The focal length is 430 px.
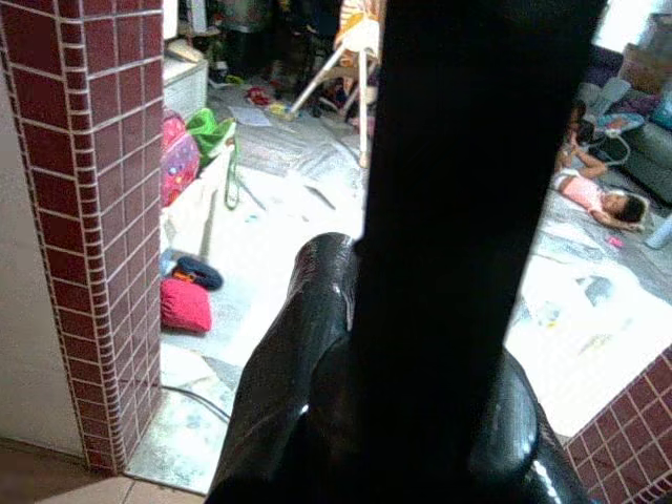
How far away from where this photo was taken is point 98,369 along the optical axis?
61.7 cm

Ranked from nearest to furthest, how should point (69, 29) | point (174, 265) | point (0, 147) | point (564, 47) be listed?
point (564, 47)
point (69, 29)
point (0, 147)
point (174, 265)

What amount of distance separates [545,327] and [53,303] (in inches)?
54.91

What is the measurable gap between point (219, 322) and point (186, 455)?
1.165 feet

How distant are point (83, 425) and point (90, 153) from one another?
51.5 cm

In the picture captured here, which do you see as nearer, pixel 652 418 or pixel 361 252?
pixel 361 252

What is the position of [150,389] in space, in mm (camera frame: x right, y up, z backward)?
(-370, -274, -835)

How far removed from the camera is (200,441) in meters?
0.874

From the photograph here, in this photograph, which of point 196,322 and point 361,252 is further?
point 196,322

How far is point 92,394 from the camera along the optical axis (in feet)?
2.153

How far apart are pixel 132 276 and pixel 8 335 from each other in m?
0.199

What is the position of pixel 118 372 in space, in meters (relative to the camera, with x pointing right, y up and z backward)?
(-0.340, -0.188, -0.654)

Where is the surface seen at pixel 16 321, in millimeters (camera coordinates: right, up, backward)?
(-452, -100, -595)

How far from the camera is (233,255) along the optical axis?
1350 mm

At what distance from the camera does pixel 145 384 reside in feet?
2.605

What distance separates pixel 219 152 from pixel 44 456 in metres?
0.712

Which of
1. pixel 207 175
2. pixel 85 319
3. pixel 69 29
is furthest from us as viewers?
pixel 207 175

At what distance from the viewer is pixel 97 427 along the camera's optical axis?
2.336 ft

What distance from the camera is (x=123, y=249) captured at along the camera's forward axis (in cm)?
56.2

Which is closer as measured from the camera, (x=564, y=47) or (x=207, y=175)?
(x=564, y=47)

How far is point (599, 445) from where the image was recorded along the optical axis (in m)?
0.807

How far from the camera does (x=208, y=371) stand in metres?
1.003

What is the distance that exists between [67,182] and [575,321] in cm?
156.0
